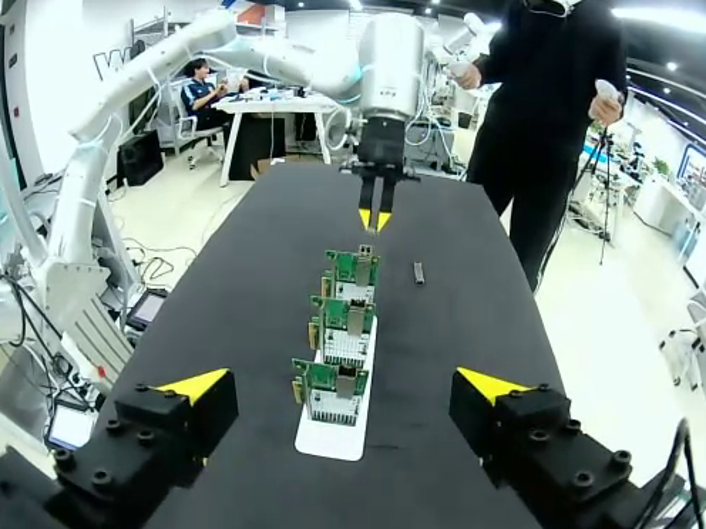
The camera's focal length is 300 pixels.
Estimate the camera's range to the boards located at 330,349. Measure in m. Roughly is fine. around 0.33 meters
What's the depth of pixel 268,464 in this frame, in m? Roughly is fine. around 0.28 meters
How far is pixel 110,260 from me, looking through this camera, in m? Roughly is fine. around 1.28 meters
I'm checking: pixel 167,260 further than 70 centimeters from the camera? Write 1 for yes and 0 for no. 1
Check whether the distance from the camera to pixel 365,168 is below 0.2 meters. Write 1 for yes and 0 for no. 0
